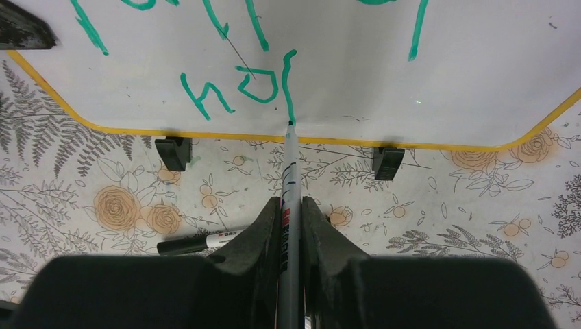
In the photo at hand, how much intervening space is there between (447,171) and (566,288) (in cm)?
14.1

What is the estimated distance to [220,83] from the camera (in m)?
0.166

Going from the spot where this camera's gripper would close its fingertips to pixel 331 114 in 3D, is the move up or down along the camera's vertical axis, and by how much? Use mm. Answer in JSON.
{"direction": "up", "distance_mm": 52}

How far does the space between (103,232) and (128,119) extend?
11.3 centimetres

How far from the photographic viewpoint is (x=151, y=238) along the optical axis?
0.818 feet

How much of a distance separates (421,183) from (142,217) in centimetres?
22.7

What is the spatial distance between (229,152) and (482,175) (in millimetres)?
195

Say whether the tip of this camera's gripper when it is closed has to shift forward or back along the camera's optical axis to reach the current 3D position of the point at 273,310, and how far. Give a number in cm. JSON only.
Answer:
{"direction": "back", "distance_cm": 5.4}

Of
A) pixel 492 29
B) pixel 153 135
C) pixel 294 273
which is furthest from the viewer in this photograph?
pixel 153 135

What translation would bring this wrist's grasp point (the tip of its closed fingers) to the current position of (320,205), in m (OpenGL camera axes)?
(0.023, -0.012, -0.087)

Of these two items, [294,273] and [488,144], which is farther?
[488,144]

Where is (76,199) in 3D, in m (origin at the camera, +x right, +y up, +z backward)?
(-0.182, -0.026, -0.245)

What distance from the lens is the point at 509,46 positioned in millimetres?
134

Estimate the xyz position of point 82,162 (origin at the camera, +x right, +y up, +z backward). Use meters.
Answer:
(-0.172, 0.005, -0.239)

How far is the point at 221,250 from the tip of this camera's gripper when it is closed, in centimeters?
6.8

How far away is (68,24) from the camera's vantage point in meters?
0.137

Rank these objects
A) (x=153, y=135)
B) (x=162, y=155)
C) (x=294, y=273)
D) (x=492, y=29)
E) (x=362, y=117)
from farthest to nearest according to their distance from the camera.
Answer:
(x=153, y=135) → (x=162, y=155) → (x=362, y=117) → (x=492, y=29) → (x=294, y=273)

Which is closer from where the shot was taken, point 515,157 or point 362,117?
point 362,117

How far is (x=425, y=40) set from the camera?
0.441 feet

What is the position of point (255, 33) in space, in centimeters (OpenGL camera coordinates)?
(-1.8, 6.3, -13.8)

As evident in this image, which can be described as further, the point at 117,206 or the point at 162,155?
the point at 117,206

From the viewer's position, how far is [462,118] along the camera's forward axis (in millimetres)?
177

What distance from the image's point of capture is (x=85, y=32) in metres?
0.141

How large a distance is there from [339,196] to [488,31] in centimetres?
14.2

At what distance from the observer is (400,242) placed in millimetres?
238

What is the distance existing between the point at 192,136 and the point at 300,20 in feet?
0.387

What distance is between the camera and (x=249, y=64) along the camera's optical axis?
154 mm
